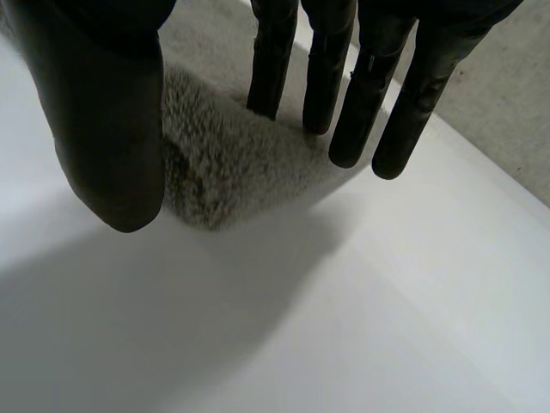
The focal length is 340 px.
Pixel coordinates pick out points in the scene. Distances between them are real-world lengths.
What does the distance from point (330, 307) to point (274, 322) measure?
0.032 metres

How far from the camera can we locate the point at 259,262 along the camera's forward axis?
154 millimetres

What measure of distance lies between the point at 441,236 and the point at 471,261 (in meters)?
0.030

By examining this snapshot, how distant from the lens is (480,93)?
1.921 feet

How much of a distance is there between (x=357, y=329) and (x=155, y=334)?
89 millimetres

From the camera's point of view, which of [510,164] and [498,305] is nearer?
[498,305]

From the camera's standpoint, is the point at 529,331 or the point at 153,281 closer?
the point at 153,281

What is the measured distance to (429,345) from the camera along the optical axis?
6.70 inches

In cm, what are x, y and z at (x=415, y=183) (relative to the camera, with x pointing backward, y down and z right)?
(-30.4, -1.8, 12.9)

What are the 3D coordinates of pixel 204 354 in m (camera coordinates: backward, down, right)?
(-0.120, 0.053, -0.024)

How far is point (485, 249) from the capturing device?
0.287m

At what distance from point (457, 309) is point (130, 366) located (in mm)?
184

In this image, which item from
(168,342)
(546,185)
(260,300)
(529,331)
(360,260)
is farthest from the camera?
(546,185)

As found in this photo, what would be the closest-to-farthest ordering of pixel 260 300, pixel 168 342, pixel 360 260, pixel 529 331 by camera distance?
pixel 168 342 < pixel 260 300 < pixel 360 260 < pixel 529 331

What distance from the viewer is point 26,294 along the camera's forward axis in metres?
0.108

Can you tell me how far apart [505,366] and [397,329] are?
79mm

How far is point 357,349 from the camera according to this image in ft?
0.486

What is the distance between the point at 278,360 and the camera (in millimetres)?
129

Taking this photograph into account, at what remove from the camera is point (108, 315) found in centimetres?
11.4

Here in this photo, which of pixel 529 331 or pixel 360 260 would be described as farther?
pixel 529 331

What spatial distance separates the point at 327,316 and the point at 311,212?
5.9 centimetres

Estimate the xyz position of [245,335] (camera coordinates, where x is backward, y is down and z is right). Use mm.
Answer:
(-130, 51, -10)

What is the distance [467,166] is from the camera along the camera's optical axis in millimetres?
467
